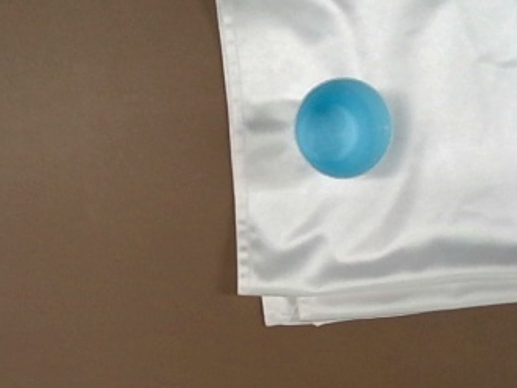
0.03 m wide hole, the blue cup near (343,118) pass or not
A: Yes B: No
B
